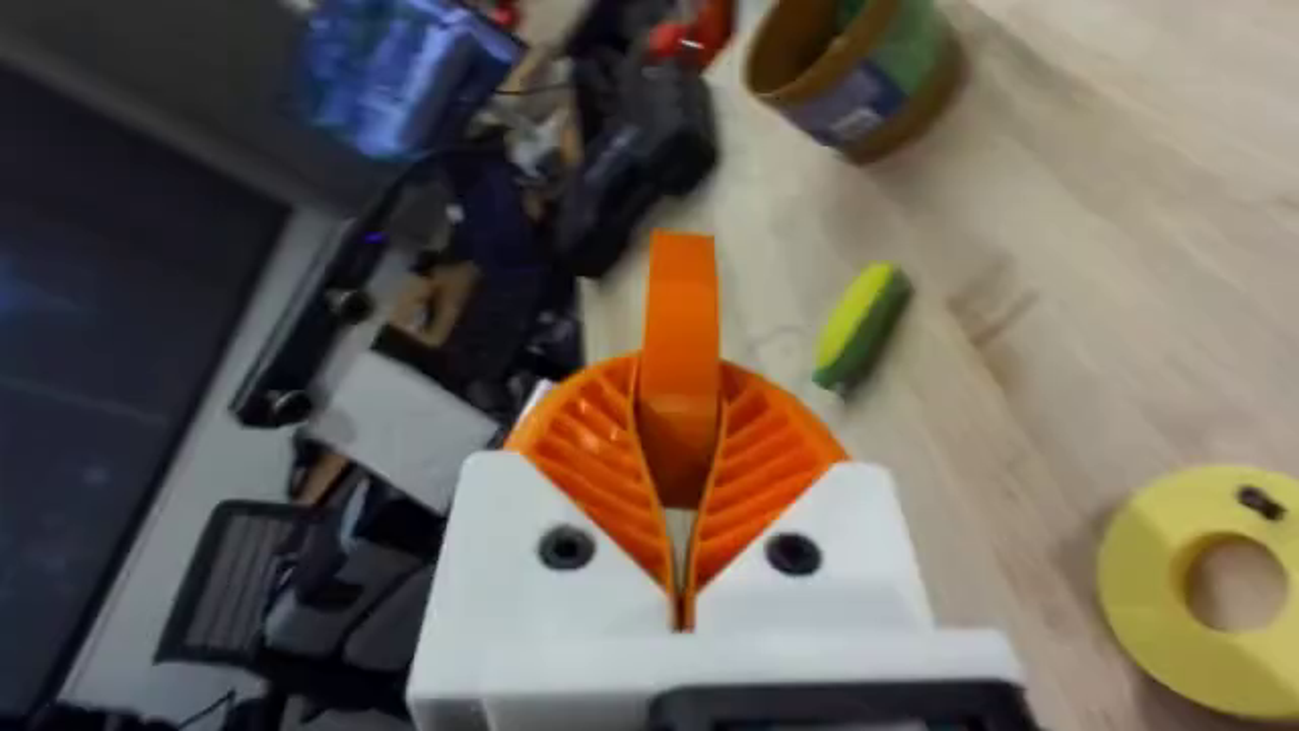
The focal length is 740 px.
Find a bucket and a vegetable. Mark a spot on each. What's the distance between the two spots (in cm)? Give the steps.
Bucket: at (853, 74), depth ≈ 51.7 cm
Vegetable: at (863, 323), depth ≈ 47.7 cm
Gap across the image ≈ 17.6 cm
Depth gap = 51.7 - 47.7 = 4.0 cm
Total distance = sqrt(gap across the image^2 + depth gap^2) = sqrt(17.6^2 + 4.0^2) = 18.0 cm
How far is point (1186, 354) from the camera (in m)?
0.34
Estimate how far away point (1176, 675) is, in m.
0.27
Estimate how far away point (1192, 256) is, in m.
0.36
